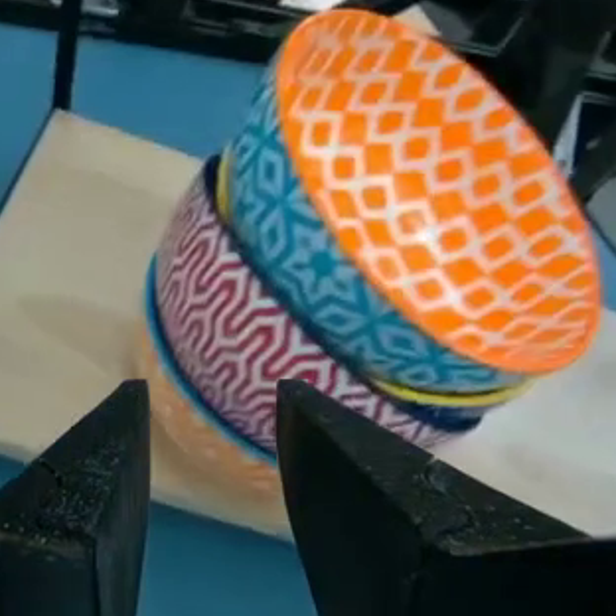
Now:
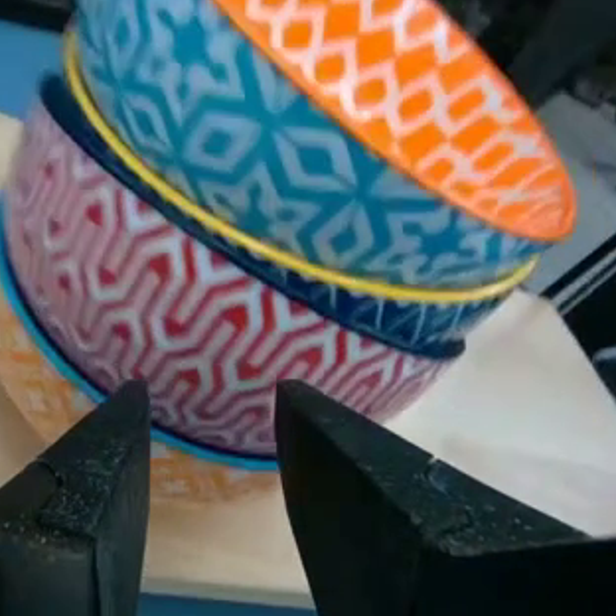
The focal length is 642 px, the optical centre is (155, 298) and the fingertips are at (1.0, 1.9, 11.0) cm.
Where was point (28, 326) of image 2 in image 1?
[158, 350]
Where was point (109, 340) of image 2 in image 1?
[220, 369]
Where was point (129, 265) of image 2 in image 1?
[245, 326]
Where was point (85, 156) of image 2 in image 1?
[231, 245]
